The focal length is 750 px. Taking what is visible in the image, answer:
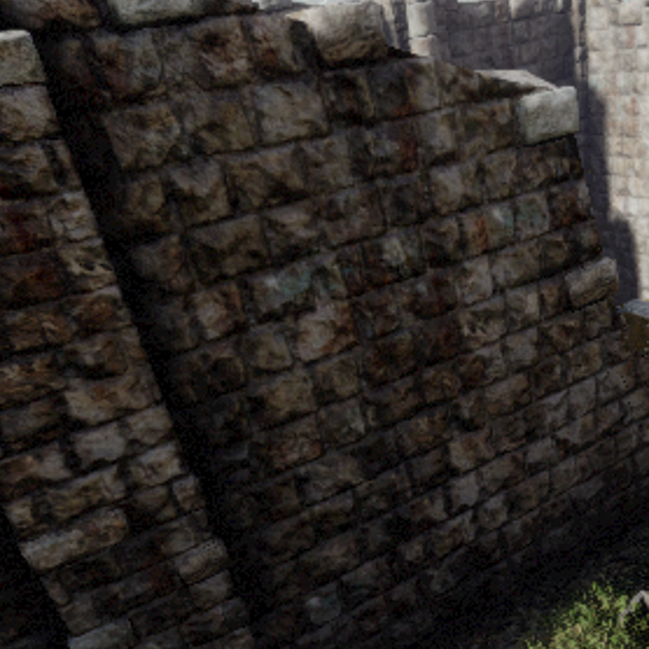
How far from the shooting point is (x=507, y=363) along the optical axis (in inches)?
322

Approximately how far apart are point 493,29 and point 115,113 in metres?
13.9

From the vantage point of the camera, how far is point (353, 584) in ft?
26.0

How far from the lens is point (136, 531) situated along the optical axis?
21.1ft

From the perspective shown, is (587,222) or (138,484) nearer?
(138,484)

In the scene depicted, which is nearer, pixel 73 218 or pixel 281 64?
pixel 73 218

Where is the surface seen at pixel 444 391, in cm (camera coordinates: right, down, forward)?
(130, 72, 789)

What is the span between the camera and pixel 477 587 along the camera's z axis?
8.70m

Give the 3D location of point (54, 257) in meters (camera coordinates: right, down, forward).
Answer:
(-1.77, -0.40, 5.82)

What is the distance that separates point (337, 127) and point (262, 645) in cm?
508

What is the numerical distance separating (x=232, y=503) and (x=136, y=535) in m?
0.99

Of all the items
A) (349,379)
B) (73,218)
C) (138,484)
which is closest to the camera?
(73,218)

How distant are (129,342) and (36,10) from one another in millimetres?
2244

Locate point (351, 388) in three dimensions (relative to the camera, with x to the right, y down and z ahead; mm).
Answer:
(301, 648, 7434)

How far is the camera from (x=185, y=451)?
6889mm

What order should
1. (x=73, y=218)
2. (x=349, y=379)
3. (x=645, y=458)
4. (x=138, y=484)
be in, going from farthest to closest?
1. (x=645, y=458)
2. (x=349, y=379)
3. (x=138, y=484)
4. (x=73, y=218)

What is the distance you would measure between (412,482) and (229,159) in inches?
145

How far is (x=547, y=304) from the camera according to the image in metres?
8.23

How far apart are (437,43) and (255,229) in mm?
11803

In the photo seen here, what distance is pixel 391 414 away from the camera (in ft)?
25.2

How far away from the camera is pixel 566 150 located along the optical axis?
790 centimetres

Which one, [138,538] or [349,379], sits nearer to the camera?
[138,538]

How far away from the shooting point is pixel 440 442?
8.01 m
